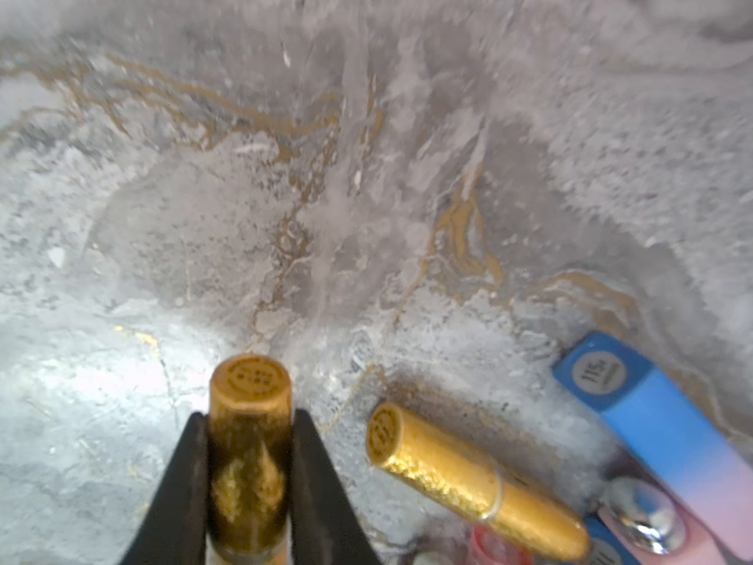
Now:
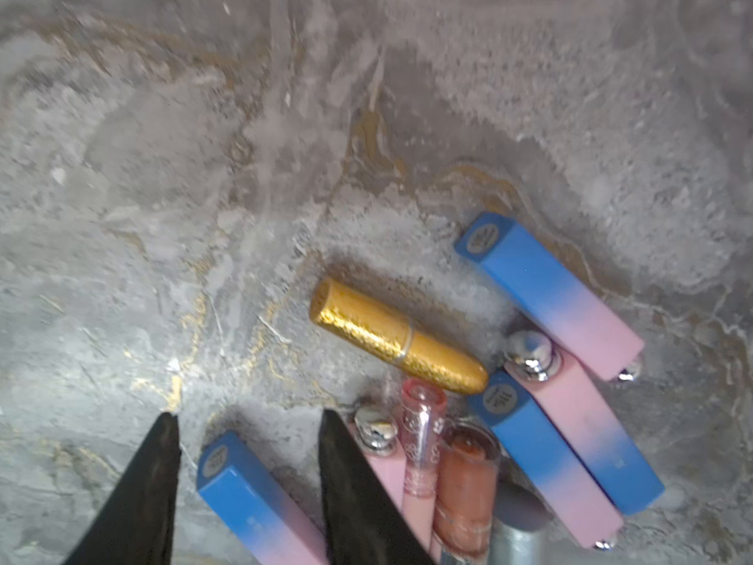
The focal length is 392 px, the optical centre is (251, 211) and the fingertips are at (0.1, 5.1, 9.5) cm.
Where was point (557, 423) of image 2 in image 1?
out of view
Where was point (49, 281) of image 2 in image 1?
[39, 382]
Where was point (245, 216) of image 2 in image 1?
[291, 319]
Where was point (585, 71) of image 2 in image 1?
[745, 165]
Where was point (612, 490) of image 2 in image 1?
out of view
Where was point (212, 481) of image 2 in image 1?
out of view
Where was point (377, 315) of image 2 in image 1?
[459, 463]
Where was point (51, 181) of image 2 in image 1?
[46, 263]
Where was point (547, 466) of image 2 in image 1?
out of view
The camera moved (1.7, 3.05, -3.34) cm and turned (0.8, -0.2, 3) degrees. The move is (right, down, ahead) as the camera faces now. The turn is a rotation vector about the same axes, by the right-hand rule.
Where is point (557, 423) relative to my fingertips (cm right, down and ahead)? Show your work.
Same point in image 1: out of view, so can't triangulate
Estimated depth ≈ 15.0 cm
Right of the camera ≈ 11.8 cm
Down from the camera ≈ 7.6 cm
From the fingertips = (right, down, depth) - fingertips = (11.8, 7.6, 15.0) - (0.1, 5.1, 9.5) = (11.7, 2.5, 5.5) cm
Is that point where the fingertips would close? no
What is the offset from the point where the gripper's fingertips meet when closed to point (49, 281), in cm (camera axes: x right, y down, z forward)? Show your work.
Same point in image 1: (39, 382)
Lens distortion: small
Without the rotation = (39, 382) rotated by (-0.8, 0.2, -3) degrees = (49, 399)
Disparity in y = 399 - 281 = 118 px
Pixels from centre = 399 - 211 = 188 px
Depth = (focal length * move down - pixels from centre * move ahead) / disparity = (392 * 3.05 - 188 * (-3.34)) / 118 = (1195.6 - (-627.92)) / 118 = 1823.52 / 118 = 15.5 cm
Right of the camera ≈ -8.0 cm
Down from the camera ≈ 2.6 cm
From the fingertips = (right, down, depth) - fingertips = (-8.0, 2.6, 15.5) - (0.1, 5.1, 9.5) = (-8.1, -2.5, 6.0) cm
Is that point where the fingertips would close? no
